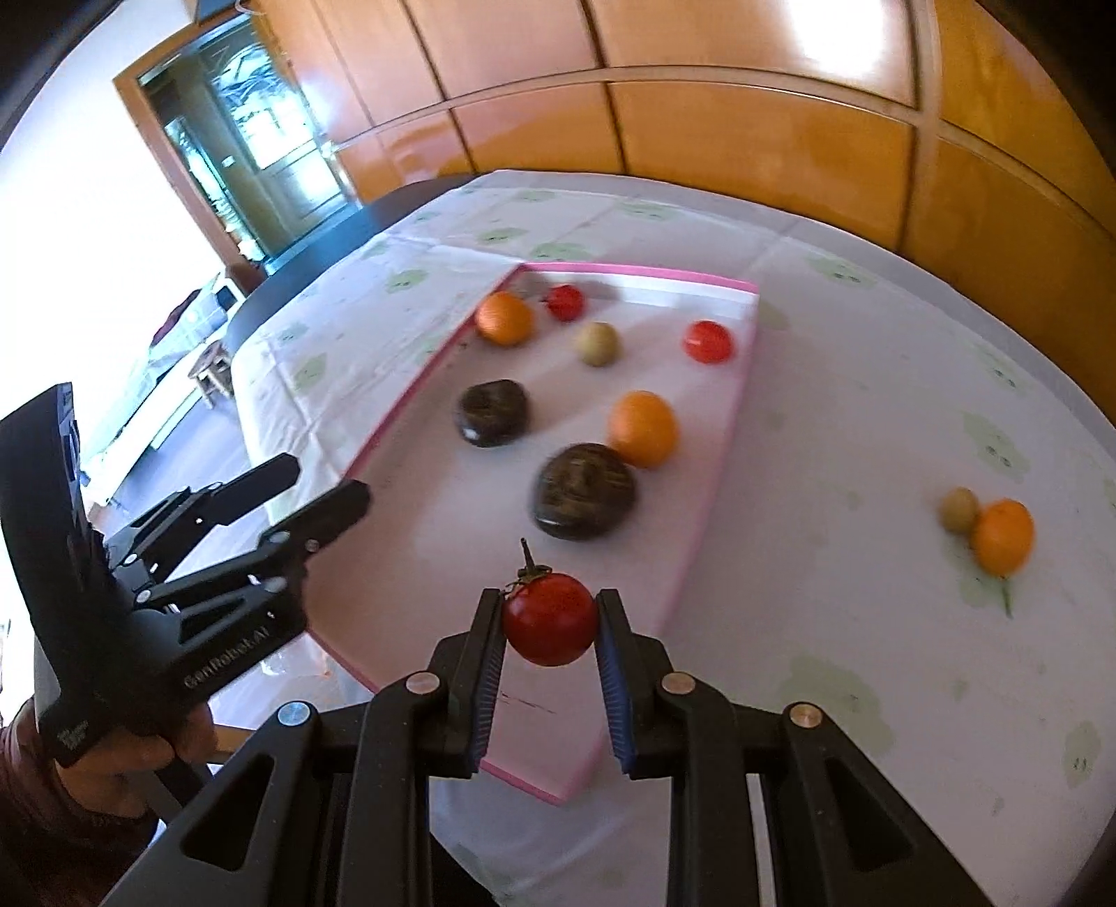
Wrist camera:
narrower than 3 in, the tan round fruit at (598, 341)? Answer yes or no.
yes
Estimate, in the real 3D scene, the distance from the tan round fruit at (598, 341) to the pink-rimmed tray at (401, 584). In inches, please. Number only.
7.0
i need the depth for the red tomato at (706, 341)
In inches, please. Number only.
8.9
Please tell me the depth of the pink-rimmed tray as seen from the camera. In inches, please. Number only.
8.4
